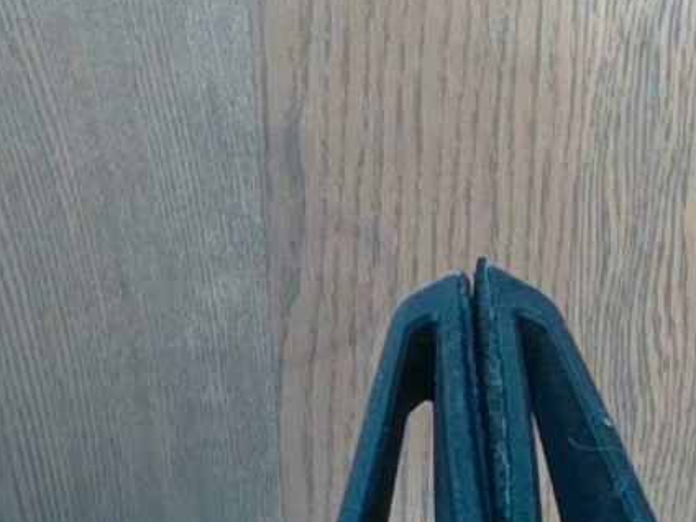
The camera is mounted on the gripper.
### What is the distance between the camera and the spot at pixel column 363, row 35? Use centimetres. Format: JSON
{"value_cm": 41}

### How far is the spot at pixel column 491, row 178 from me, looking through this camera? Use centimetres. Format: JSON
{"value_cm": 42}

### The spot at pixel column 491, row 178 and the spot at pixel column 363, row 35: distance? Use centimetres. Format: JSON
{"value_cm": 7}

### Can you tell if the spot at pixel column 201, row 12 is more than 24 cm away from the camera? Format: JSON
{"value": true}

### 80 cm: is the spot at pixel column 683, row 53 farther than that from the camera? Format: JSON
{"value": false}

